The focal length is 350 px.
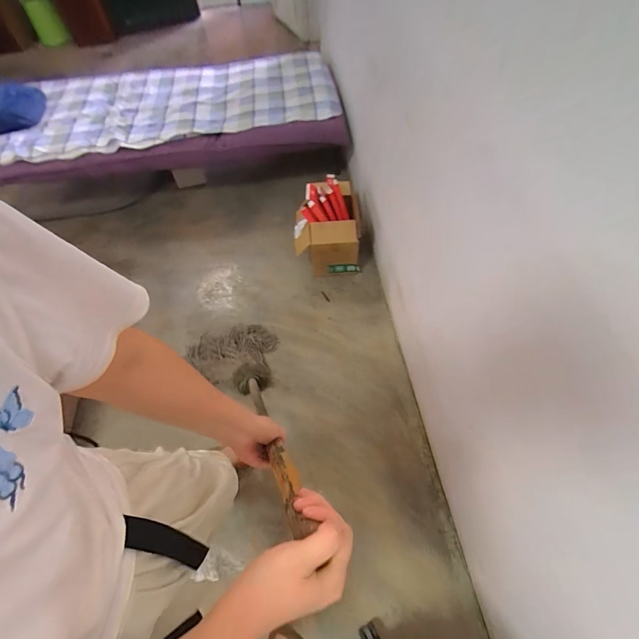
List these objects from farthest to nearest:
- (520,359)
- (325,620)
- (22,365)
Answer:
(520,359) → (325,620) → (22,365)

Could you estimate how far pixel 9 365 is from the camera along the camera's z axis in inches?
8.59

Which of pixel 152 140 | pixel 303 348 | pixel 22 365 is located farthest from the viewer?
pixel 152 140

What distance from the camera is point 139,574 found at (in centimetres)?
38.1

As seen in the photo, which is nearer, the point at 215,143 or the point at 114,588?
the point at 114,588

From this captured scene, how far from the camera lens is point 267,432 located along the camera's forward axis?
572 mm

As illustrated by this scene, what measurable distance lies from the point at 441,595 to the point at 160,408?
106.1cm

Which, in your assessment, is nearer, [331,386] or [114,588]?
[114,588]

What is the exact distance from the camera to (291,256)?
167.6 cm

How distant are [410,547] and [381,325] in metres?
0.808

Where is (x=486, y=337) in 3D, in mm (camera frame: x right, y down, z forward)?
(656, 70, 1386)

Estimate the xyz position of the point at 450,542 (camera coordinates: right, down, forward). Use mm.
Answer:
(411, 700, 1108)

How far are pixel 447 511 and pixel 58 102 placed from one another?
8.579ft

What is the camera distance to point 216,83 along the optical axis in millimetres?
1863

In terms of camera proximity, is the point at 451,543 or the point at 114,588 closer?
the point at 114,588

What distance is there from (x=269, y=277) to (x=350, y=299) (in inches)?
15.49

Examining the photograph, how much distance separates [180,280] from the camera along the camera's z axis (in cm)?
164.2

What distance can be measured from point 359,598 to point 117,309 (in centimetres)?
113.0

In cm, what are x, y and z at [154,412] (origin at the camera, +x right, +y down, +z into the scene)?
(-20.2, 11.4, 43.3)

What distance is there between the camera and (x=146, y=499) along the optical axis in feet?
1.452

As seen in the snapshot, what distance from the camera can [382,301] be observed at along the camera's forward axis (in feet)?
5.188

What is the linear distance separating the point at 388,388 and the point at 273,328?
0.556m

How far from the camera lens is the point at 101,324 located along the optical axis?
12.38 inches
